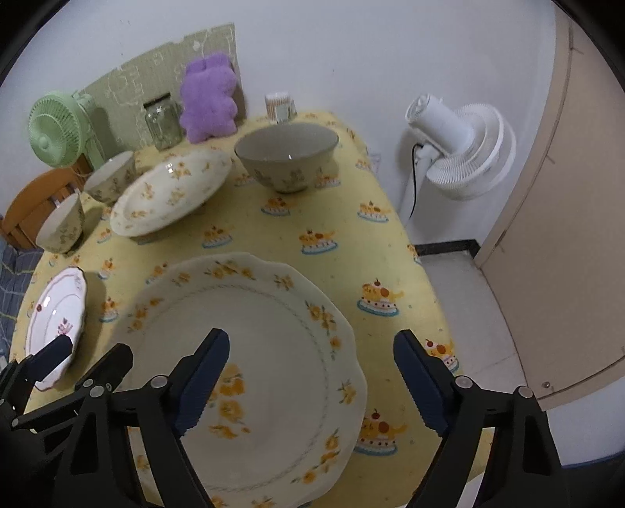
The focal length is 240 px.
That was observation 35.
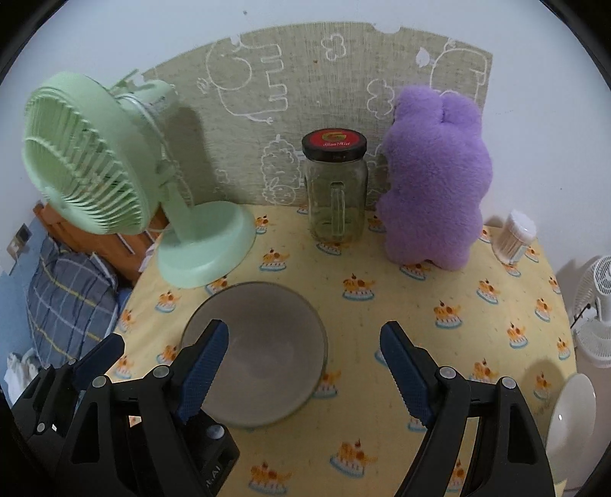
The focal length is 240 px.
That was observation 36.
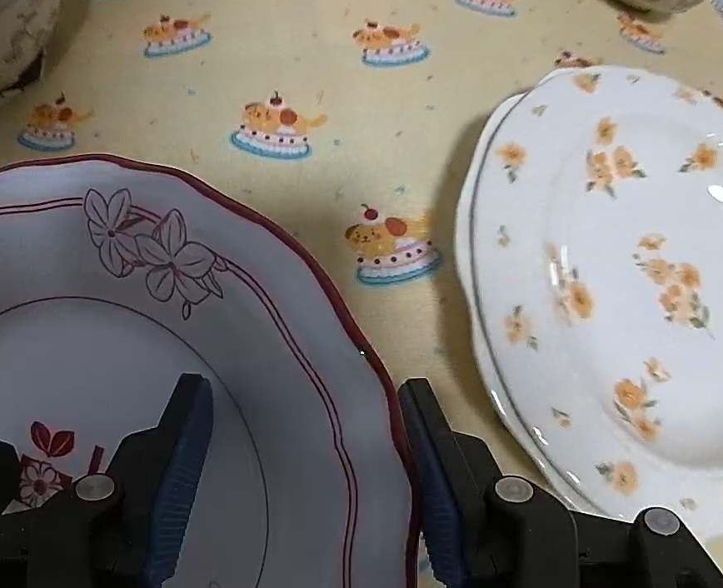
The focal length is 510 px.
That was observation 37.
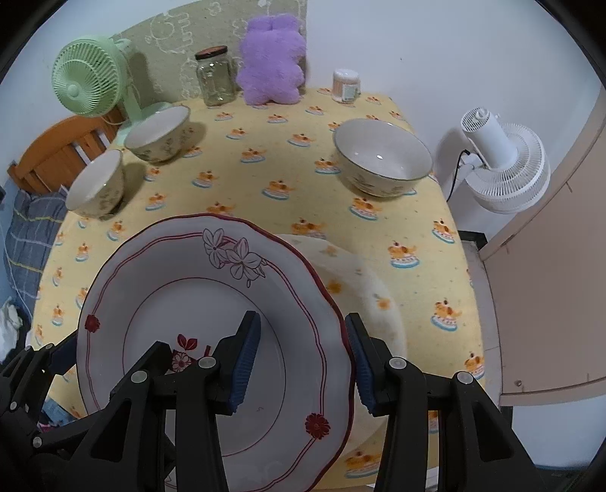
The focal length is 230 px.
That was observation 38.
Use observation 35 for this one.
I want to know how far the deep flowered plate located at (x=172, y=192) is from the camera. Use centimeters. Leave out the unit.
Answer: 32.4
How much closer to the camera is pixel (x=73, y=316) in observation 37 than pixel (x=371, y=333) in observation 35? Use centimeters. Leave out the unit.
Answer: 6.4
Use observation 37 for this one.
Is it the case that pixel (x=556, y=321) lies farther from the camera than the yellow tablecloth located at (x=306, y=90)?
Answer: No.
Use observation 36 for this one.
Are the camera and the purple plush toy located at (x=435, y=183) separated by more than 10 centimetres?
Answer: Yes.
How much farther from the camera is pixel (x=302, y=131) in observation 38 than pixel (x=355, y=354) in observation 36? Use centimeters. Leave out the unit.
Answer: 13.4
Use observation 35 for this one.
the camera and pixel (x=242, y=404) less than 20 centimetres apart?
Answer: Yes.
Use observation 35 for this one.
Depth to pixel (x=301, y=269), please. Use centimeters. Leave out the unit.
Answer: 22.8
